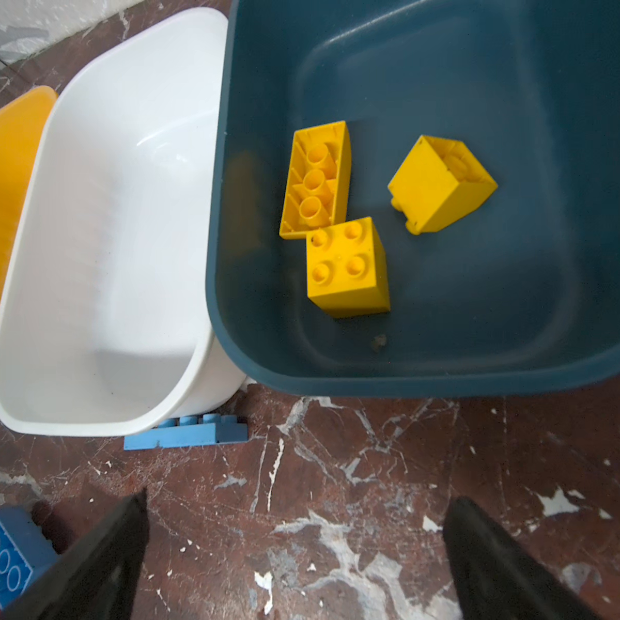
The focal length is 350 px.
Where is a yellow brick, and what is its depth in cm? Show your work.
Location: (443, 184)
Opposite edges: (402, 211), (471, 154)
Size in the image = √((471 - 402)² + (211 - 154)²) = 89 px
Physical size ≈ 4.4 cm
Distance = focal length × physical size / size in the image = 350 × 4.4 / 89 = 17.3 cm
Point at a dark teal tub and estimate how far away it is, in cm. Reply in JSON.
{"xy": [560, 282], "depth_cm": 15.2}
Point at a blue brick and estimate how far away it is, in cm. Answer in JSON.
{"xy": [12, 552], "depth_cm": 23.3}
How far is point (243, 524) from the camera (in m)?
0.191
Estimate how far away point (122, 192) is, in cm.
29.8
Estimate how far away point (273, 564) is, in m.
0.179
